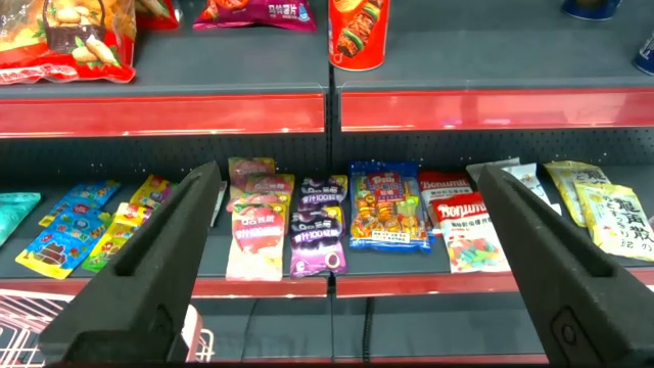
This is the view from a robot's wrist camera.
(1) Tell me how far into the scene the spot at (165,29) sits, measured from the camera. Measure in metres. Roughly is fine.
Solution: Approximately 0.46 metres.
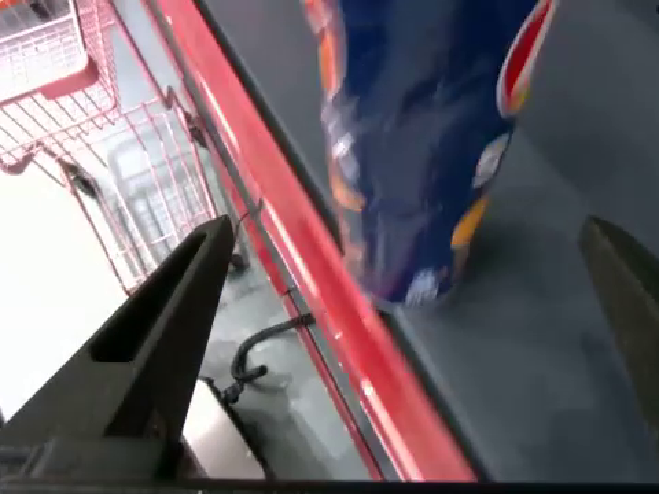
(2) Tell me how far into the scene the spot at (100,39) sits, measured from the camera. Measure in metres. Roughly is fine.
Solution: Approximately 0.77 metres.
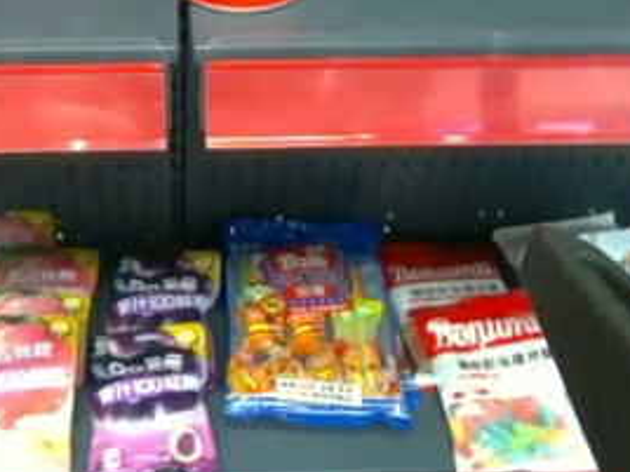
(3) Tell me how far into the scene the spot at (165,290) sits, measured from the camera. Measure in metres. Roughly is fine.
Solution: Approximately 0.75 metres.
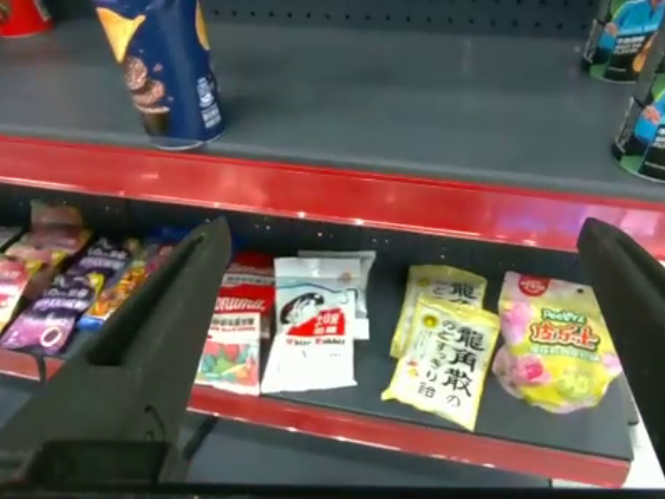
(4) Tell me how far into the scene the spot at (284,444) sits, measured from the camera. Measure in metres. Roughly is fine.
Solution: Approximately 1.02 metres.
